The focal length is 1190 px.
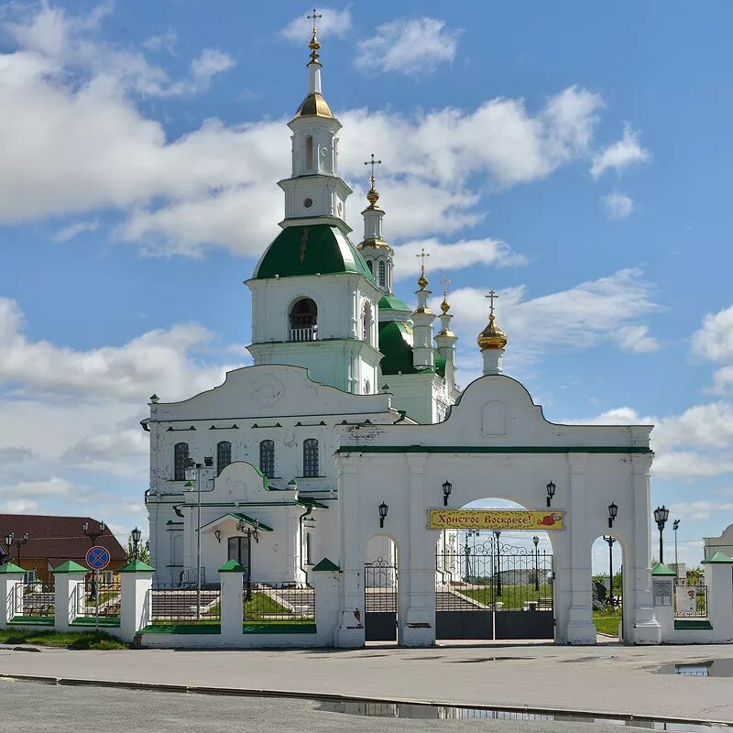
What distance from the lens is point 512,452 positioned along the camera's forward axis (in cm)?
2681

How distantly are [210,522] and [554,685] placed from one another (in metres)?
29.7

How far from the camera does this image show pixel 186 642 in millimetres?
25859

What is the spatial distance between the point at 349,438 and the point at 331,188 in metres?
29.9

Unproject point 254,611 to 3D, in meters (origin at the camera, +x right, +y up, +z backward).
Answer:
(-2.85, -6.22, -30.19)

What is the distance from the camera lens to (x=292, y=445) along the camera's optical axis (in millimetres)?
49188

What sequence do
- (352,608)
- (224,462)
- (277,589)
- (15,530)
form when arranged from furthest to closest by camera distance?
(15,530)
(224,462)
(277,589)
(352,608)

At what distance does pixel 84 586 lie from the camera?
28.6 meters

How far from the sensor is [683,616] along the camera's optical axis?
91.8ft

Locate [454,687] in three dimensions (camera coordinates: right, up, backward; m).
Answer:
(1.31, -4.80, -17.77)

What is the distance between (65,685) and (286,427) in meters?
31.2

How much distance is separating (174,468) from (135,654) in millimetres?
25717

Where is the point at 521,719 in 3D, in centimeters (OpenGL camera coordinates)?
(191, -434, -1459)

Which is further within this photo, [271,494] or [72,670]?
[271,494]

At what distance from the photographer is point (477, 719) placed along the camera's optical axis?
48.0 feet

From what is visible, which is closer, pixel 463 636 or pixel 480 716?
pixel 480 716

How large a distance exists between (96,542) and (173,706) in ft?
208

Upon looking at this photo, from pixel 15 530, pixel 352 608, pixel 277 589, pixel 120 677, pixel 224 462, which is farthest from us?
pixel 15 530

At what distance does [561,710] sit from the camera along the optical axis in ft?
49.5

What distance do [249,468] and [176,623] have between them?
20125 mm

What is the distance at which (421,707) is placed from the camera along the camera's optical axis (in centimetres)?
1573

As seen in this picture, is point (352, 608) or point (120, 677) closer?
point (120, 677)

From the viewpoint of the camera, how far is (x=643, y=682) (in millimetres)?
18250
